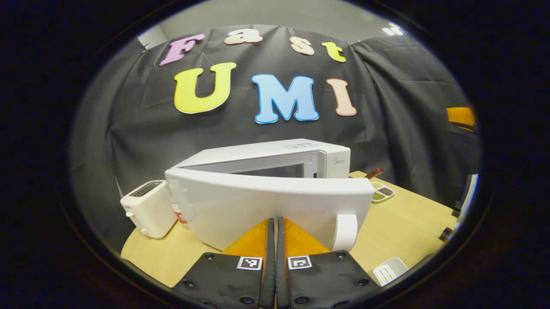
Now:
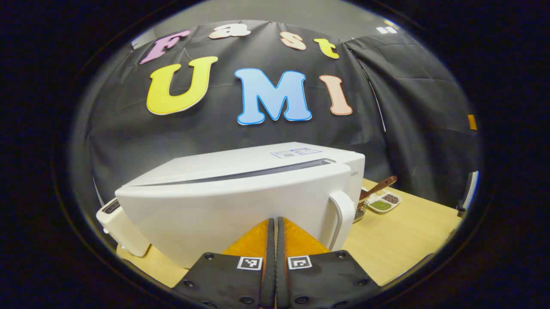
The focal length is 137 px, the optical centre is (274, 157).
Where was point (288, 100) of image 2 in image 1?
[298, 102]
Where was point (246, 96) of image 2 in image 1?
[262, 99]
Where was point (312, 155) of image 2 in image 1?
[311, 147]
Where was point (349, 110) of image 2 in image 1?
[353, 111]
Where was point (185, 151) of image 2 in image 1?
[210, 144]
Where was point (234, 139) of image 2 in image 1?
[252, 135]
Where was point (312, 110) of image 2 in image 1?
[319, 111]
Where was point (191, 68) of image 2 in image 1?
[213, 72]
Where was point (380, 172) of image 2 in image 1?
[382, 169]
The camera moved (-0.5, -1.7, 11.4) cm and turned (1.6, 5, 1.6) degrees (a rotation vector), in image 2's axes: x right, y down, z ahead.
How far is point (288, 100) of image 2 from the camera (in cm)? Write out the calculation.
Same point in image 1: (298, 102)
Lens distortion: too large to triangulate
Depth ≈ 61.1 cm
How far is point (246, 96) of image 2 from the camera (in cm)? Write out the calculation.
Same point in image 1: (262, 99)
Lens distortion: too large to triangulate
Depth ≈ 53.9 cm
